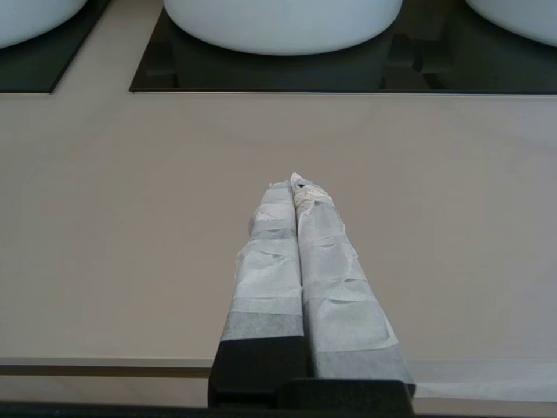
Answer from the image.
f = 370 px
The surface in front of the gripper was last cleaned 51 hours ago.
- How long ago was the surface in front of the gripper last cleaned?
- 51 hours ago
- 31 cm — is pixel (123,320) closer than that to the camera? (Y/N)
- Y
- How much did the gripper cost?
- Can't tell from the photo.
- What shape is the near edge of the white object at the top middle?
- It is a smooth, rounded curve.
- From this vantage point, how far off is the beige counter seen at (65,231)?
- roughly 27.3 cm
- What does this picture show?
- A gripper with two fingers wrapped in whitish tape points across a beige surface towards white rounded objects on glossy black panels.
